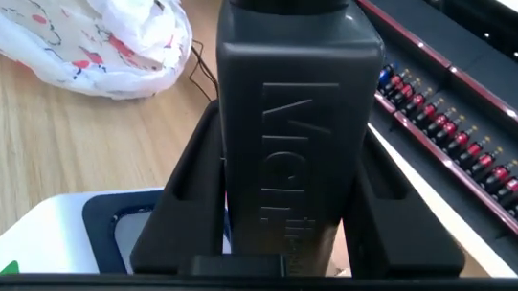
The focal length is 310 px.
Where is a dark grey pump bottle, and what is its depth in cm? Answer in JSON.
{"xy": [301, 43], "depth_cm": 6.3}
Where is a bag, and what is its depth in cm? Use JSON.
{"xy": [90, 24], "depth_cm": 41.0}
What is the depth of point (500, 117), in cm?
174.3
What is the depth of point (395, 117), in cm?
189.7
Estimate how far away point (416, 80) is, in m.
1.989
